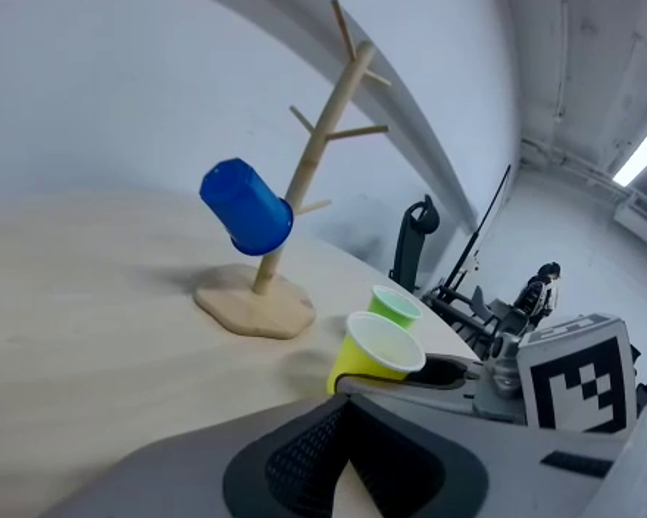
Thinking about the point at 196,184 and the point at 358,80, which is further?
the point at 196,184

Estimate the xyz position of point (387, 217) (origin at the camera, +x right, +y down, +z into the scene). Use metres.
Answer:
(0.420, -0.284, 1.432)

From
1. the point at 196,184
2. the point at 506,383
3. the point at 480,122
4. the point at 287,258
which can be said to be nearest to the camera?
the point at 506,383

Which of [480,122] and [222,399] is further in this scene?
[480,122]

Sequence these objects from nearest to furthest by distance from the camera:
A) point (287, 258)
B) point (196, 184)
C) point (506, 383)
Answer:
point (506, 383) → point (287, 258) → point (196, 184)

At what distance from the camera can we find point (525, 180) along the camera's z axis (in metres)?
2.85

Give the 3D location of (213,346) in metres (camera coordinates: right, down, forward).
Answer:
(-0.101, 0.078, 0.185)

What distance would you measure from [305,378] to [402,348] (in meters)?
0.10

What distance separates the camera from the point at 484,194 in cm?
213.2

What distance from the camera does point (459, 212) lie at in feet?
7.41

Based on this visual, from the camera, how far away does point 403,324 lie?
24.9 cm

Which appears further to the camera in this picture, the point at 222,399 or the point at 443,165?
the point at 443,165

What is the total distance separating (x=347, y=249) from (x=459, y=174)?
42.00 inches

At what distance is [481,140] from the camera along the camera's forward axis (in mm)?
1470

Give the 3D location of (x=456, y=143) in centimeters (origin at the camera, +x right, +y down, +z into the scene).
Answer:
(85.4, -78.4, 124.0)

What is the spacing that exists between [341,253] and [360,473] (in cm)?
68.7

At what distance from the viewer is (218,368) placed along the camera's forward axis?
0.538 ft

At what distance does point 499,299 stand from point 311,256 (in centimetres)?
369.6

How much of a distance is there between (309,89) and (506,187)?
11.695 ft

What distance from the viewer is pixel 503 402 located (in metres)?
0.08

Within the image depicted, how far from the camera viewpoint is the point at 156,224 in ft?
1.22

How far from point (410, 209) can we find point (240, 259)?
1.01 meters

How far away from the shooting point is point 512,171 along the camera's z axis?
2675mm
